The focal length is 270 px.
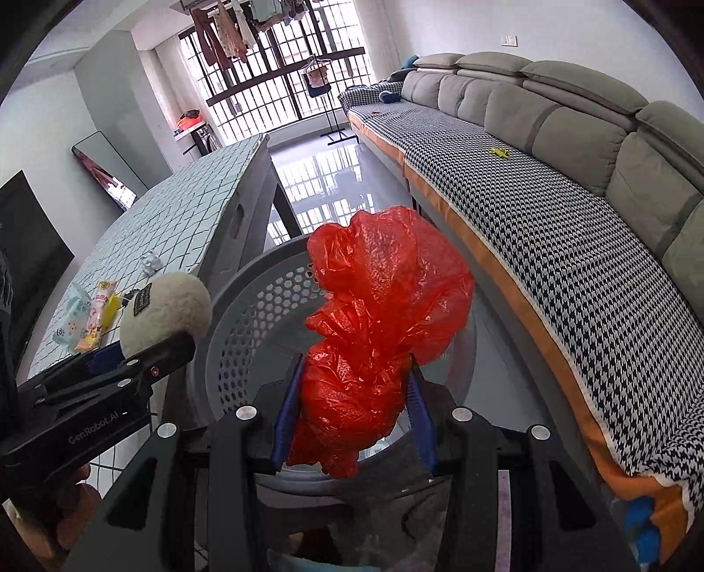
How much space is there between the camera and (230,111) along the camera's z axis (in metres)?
2.828

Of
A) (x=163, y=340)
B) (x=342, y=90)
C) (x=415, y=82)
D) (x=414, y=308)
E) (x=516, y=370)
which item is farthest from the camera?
(x=342, y=90)

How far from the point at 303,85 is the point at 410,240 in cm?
402.5

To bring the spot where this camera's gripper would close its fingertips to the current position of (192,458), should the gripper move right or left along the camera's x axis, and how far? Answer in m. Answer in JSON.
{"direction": "left", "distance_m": 0.047}

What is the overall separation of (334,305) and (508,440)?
8.1 centimetres

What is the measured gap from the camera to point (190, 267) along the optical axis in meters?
0.278

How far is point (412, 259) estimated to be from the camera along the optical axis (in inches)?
4.13

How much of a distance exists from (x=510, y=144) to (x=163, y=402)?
1.445 metres

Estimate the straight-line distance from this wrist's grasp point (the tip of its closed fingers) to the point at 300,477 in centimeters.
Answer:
8.2

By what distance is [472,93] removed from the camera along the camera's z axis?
1.157 m

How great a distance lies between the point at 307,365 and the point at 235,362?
8.84 inches

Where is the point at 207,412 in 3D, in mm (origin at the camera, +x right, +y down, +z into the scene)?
(-124, 95, 192)

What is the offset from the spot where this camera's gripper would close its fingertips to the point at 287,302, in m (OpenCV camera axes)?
(-0.086, -0.034, 0.217)

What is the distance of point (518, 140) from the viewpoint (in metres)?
0.899

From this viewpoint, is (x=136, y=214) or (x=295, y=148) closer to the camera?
(x=136, y=214)

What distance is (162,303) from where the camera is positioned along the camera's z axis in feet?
0.428

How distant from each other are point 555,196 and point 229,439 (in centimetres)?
98.7

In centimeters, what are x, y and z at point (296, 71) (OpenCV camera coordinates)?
(-76.2, -308.5, 262.8)

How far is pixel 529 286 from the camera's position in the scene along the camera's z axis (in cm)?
52.2

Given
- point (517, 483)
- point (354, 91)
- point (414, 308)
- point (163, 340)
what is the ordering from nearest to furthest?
1. point (517, 483)
2. point (414, 308)
3. point (163, 340)
4. point (354, 91)

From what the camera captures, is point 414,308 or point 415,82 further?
point 415,82

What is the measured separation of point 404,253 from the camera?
105 mm

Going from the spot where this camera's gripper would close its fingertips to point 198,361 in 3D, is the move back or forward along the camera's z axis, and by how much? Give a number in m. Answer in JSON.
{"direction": "forward", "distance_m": 0.098}

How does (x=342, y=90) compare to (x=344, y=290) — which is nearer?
(x=344, y=290)

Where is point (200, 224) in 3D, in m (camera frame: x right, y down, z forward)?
(-0.242, -0.121, 0.370)

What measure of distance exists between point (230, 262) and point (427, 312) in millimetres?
365

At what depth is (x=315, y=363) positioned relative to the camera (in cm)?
10.1
